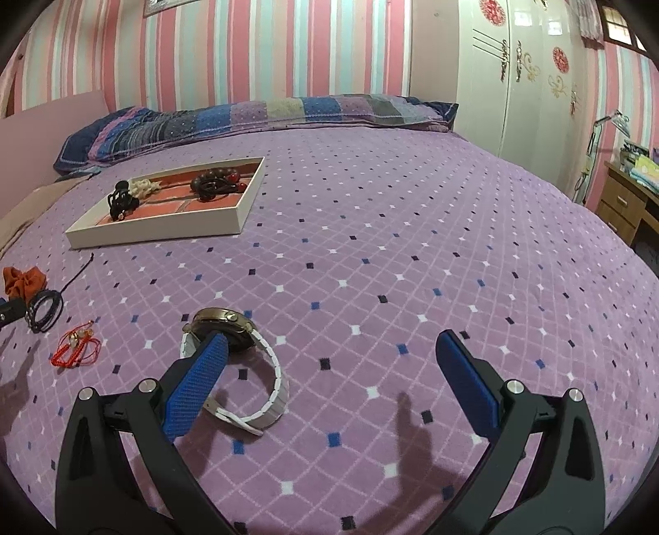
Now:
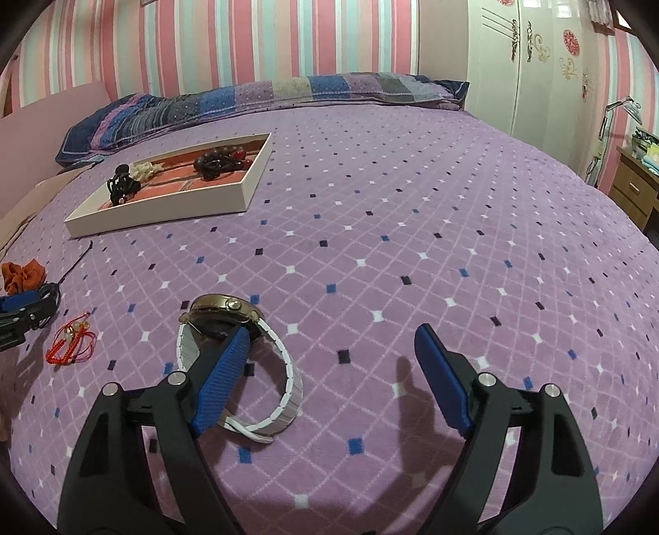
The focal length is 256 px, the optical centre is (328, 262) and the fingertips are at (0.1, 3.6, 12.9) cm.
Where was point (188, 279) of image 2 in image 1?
[187, 294]
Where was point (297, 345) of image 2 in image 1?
[285, 354]
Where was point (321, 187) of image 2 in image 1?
[310, 212]
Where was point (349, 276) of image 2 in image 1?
[331, 295]
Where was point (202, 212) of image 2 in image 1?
[198, 232]
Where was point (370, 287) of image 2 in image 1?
[350, 305]
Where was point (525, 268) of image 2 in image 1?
[498, 286]
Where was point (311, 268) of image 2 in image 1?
[298, 287]
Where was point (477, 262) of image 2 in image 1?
[451, 282]
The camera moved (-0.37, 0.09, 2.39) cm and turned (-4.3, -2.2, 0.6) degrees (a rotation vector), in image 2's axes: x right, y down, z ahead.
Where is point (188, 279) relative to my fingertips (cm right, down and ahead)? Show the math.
Same point in image 1: (187, 294)
Lens distortion: too large to triangulate
Estimated depth ≈ 18.2 cm
Right of the camera ≈ -11.2 cm
Down from the camera ≈ 1.4 cm
From the fingertips = (right, down, depth) − fingertips = (-11.2, 1.4, 18.2) − (0.1, 3.6, 12.9) = (-11.3, -2.2, 5.3) cm
Between the fingers? no
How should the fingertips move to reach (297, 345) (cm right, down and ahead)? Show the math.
Same point in image 1: (285, 354)
Lens distortion: too large to triangulate
Estimated depth ≈ 14.0 cm
Right of the camera ≈ -1.8 cm
Down from the camera ≈ 4.8 cm
From the fingertips = (right, down, depth) − fingertips = (-1.8, 4.8, 14.0) − (0.1, 3.6, 12.9) = (-1.9, 1.2, 1.1) cm
Between the fingers? maybe
